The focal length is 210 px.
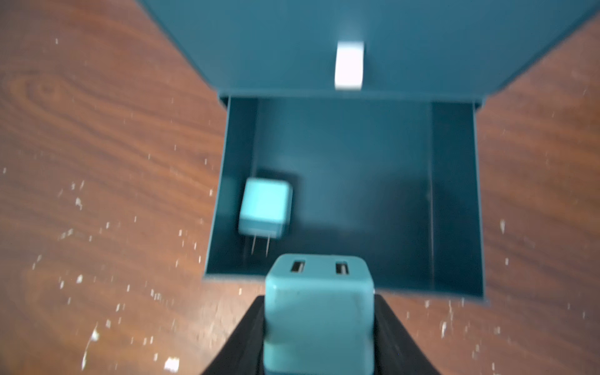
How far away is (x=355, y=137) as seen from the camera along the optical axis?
0.225 metres

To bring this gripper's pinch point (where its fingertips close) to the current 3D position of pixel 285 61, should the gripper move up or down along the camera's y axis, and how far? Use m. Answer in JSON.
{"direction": "up", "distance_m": 0.117}

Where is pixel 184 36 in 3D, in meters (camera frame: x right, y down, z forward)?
(-0.060, -0.070, 0.103)

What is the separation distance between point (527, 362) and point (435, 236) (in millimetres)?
118

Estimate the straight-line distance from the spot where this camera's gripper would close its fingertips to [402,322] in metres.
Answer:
0.138

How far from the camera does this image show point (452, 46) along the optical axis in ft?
0.337

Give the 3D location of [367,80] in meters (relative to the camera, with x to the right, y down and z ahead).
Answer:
(0.037, -0.061, 0.127)

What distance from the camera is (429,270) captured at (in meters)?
0.195

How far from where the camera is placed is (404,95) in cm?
14.0

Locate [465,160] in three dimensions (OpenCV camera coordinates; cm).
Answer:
(12.3, -2.0, 16.3)

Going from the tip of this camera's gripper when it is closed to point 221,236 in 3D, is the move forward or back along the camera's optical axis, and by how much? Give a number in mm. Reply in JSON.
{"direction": "forward", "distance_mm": 73}

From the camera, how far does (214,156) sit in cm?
23.0

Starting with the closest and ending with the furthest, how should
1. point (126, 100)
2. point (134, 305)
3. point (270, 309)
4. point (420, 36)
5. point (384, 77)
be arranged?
1. point (270, 309)
2. point (420, 36)
3. point (384, 77)
4. point (134, 305)
5. point (126, 100)

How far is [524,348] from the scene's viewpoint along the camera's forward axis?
180 mm

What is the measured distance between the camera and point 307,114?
0.233 metres

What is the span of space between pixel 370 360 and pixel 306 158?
0.174 metres

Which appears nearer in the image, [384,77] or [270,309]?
[270,309]

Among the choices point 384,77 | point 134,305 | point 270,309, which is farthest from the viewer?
point 134,305

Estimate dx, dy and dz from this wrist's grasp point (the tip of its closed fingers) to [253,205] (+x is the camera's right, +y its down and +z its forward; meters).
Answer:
(-0.052, -0.037, 0.092)

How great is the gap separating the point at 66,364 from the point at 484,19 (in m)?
0.386

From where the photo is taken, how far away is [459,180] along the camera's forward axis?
170 millimetres

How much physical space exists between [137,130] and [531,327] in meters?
0.433

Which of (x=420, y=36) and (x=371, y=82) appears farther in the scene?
(x=371, y=82)

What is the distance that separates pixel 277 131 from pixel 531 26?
7.49 inches

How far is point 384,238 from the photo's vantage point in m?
0.203

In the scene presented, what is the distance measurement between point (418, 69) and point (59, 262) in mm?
356

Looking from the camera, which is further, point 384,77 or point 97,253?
point 97,253
